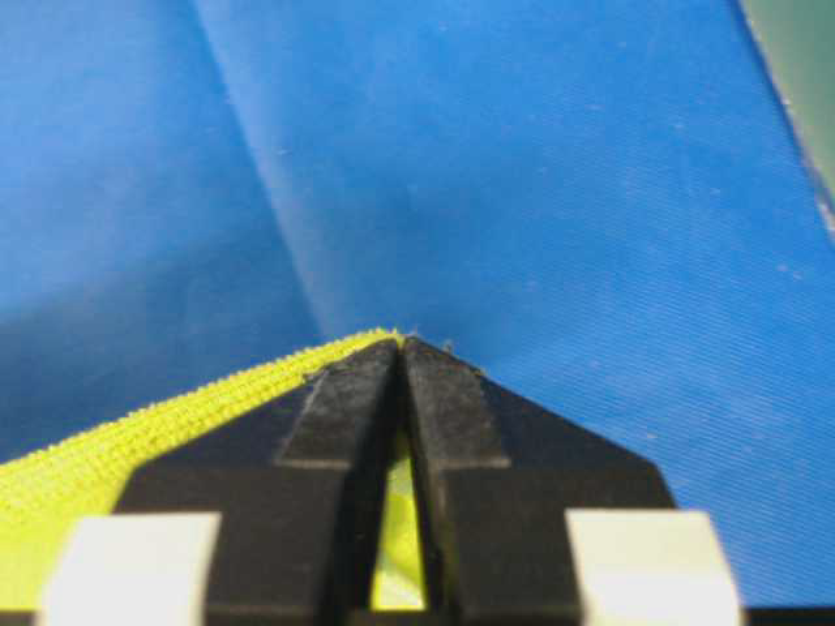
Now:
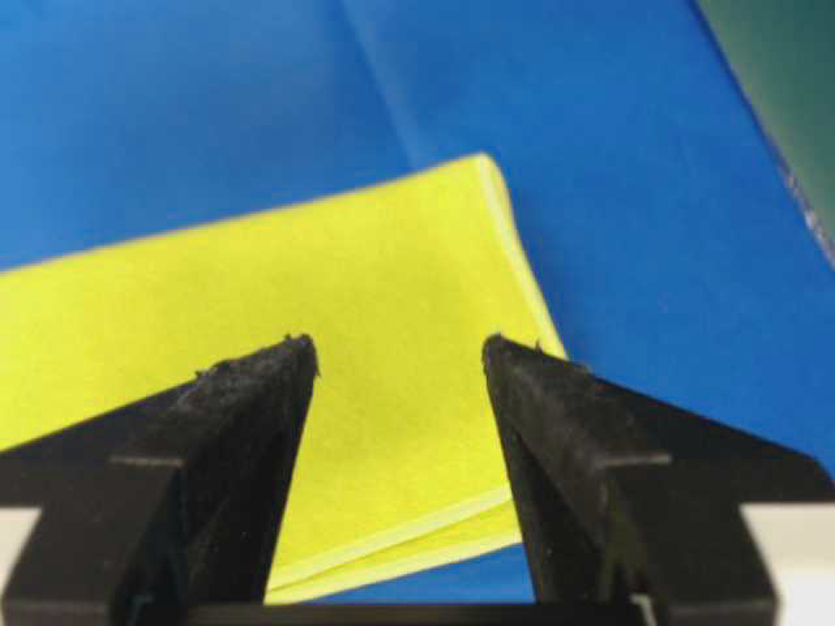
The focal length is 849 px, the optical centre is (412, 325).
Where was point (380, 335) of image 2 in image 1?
hidden
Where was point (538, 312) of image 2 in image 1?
hidden
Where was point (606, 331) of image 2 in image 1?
hidden
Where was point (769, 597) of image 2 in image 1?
on the gripper
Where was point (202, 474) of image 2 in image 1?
on the gripper
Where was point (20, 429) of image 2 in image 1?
out of view
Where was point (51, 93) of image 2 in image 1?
out of view
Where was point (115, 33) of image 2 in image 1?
out of view
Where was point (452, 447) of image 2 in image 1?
out of view
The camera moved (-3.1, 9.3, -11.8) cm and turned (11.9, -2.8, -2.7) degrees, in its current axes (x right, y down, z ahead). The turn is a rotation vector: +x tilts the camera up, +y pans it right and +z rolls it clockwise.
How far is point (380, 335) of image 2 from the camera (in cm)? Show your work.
Match in image 1: hidden, so can't triangulate
Depth ≈ 34.4 cm
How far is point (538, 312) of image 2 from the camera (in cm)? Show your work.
Match in image 1: hidden, so can't triangulate
Depth ≈ 34.7 cm
